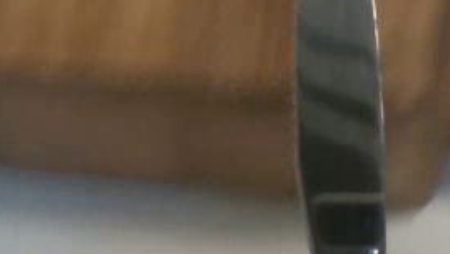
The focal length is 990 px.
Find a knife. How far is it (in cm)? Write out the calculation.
Location: (336, 141)
Edge pixels: (299, 147), (385, 142)
Apparent span = √((385 − 299)² + (147 − 142)²) = 86 px
True span ≈ 1.4 cm
Depth = focal length × true span ÷ apparent span = 990 × 1.4 ÷ 86 = 16.1 cm
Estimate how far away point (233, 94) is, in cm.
35.4
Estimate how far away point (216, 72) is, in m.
0.352
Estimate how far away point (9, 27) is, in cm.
36.5
